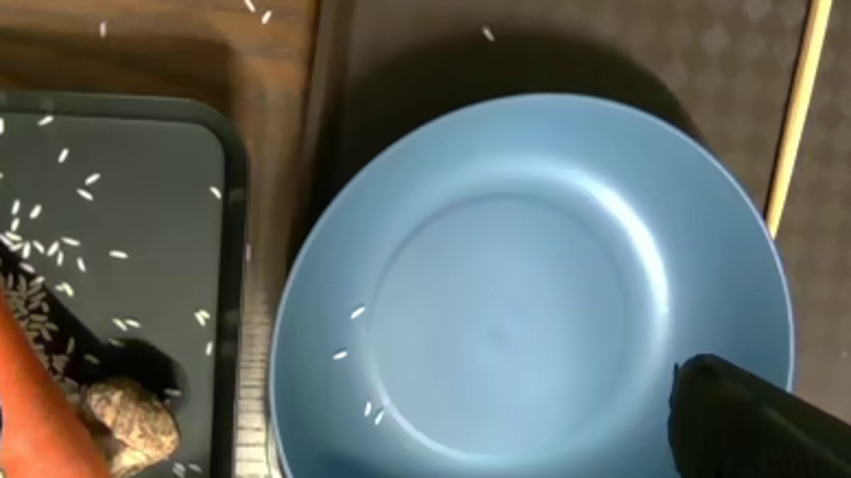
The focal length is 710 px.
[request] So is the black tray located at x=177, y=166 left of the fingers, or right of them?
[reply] Left
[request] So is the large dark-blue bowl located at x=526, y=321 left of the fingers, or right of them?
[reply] Right
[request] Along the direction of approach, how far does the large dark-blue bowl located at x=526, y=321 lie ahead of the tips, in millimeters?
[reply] 172 mm
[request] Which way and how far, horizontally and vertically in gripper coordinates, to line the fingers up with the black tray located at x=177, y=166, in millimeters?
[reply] 63 mm to the left, then 62 mm down
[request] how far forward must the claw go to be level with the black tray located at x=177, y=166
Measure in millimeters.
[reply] 183 mm
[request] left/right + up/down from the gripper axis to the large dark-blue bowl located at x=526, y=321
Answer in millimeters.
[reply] 84 mm to the right, then 132 mm down
